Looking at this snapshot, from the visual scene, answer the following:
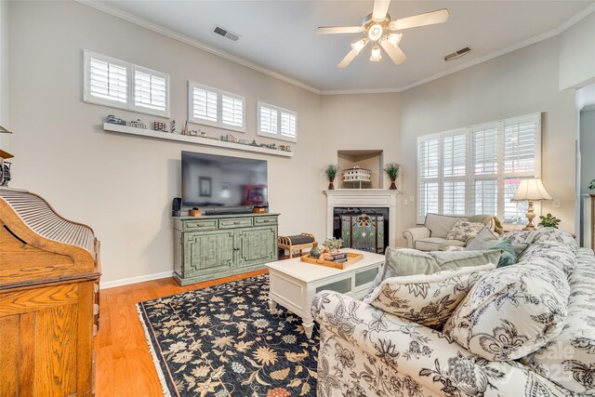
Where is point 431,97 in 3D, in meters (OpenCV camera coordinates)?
(2.72, -2.05, 4.89)

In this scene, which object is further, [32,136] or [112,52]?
[112,52]

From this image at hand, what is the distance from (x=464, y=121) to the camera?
14.6 ft

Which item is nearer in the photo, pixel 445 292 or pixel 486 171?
pixel 445 292

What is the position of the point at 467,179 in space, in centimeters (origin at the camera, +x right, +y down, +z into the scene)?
(306, -34, 436)

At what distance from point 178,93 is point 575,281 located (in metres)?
4.44

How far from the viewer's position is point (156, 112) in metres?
3.41

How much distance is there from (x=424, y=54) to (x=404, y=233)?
10.1 feet

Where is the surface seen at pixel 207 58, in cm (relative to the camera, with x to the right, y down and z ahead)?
(-146, -228, 393)

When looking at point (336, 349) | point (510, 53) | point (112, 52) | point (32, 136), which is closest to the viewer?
point (336, 349)

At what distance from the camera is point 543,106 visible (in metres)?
3.57

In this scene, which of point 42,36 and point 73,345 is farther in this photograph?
point 42,36

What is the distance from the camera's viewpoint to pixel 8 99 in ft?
8.27

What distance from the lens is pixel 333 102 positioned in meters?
5.57

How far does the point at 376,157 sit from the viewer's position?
19.0 ft

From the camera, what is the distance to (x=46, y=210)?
1550mm

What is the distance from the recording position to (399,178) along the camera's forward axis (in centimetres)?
536

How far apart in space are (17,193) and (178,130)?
2.42 meters

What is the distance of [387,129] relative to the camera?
5.44 meters

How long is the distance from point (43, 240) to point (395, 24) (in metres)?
3.13

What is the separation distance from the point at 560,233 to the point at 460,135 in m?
3.26

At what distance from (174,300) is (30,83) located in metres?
2.85

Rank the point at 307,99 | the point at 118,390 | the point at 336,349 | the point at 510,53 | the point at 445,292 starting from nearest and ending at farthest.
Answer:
1. the point at 445,292
2. the point at 336,349
3. the point at 118,390
4. the point at 510,53
5. the point at 307,99
